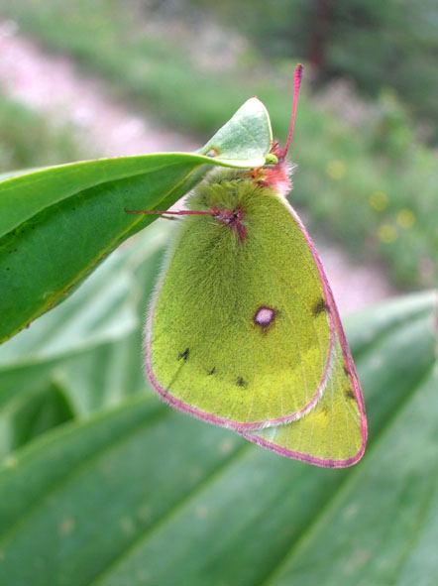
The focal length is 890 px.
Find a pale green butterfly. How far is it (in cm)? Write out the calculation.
Pixel: (254, 321)
Opposite edges: (212, 173), (298, 458)
Span in pixels = √((298 - 212)² + (458 - 173)²) = 298 px
Actual span ≈ 2.3 cm
Distance from the camera = focal length · actual span / span in pixels = 890 · 2.3 / 298 = 6.9 cm
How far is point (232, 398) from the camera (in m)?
0.069
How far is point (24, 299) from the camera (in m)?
0.054
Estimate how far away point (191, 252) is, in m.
0.069
